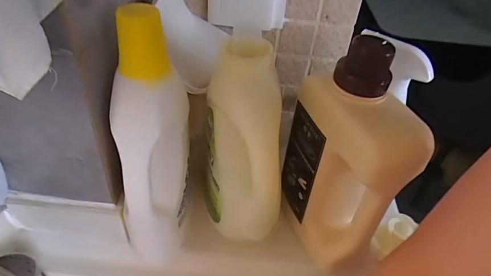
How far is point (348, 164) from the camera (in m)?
0.360
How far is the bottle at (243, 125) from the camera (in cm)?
40.5
